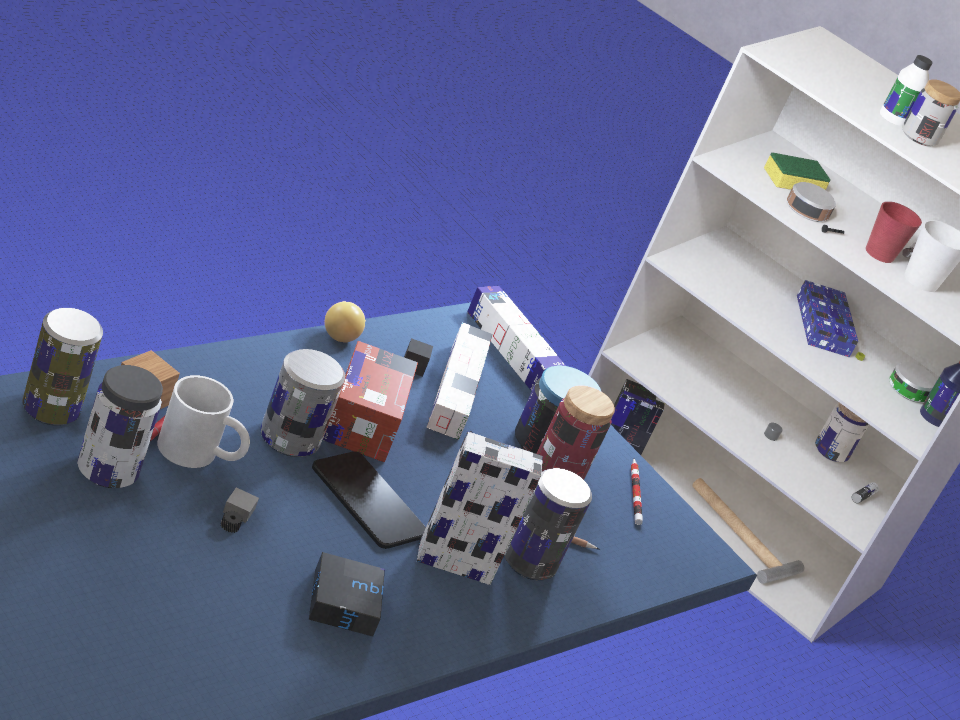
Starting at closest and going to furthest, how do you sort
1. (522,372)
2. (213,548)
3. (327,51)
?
(213,548) < (522,372) < (327,51)

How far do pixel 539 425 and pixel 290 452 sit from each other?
0.330 m

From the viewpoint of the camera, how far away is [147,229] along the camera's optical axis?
12.860ft

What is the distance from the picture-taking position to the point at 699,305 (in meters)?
3.872

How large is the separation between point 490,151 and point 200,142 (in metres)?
0.807

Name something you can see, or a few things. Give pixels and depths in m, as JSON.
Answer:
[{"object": "can", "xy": [62, 366], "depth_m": 2.041}, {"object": "cube", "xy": [419, 355], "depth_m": 2.398}]

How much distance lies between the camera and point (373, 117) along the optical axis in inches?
183.64

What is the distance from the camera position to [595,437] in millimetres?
2247

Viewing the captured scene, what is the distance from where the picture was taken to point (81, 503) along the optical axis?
79.01 inches

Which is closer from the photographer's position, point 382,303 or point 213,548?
point 213,548

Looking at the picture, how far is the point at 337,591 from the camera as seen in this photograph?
1990mm

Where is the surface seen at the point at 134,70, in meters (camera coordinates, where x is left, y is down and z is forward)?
(0.822, -0.689, 4.444)

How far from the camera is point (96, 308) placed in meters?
3.638

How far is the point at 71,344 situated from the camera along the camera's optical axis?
2.025m

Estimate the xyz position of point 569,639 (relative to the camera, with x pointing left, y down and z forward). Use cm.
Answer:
(-10.1, 31.6, 211.1)

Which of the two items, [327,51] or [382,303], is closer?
[382,303]

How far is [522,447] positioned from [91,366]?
0.575 metres

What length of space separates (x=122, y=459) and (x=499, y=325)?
2.198 ft
